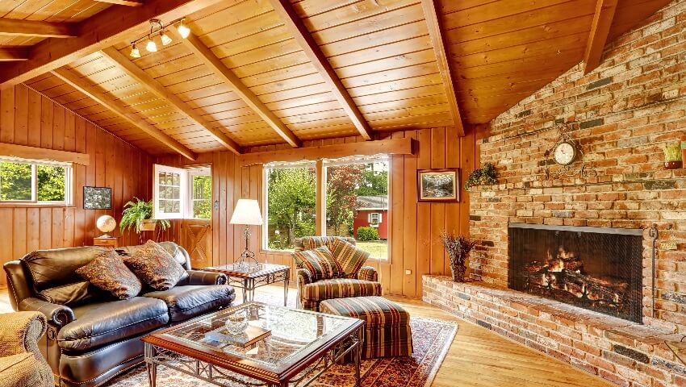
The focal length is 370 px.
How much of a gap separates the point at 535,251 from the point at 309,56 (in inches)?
117

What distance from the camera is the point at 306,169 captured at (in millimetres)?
5898

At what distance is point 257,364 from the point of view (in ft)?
5.88

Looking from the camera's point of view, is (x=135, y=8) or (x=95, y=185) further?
(x=95, y=185)

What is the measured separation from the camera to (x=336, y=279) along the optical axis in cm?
358

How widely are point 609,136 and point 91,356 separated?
13.7 ft

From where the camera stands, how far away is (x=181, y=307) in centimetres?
299

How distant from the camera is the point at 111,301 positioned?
9.49ft

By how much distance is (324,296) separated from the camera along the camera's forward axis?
10.5 ft

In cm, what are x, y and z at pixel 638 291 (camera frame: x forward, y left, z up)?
(283, -228, -76)

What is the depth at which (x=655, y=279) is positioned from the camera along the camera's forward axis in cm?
272

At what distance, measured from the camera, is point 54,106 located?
5.75 meters

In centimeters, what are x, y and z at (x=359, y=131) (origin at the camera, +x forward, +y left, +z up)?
(493, -22, 83)

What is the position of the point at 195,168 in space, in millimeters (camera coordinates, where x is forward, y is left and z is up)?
(6766, 2722, 455)

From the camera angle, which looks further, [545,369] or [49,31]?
[49,31]

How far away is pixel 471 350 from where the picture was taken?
313 centimetres

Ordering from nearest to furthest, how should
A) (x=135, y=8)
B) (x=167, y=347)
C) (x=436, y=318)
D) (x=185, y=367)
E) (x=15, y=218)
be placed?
(x=167, y=347)
(x=185, y=367)
(x=135, y=8)
(x=436, y=318)
(x=15, y=218)

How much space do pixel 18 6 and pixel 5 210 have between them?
132 inches

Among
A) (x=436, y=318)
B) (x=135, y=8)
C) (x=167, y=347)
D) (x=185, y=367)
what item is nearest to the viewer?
(x=167, y=347)

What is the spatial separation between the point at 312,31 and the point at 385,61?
77cm

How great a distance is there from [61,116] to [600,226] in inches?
289

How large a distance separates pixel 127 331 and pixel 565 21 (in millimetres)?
4055

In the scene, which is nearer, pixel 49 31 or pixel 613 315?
pixel 613 315
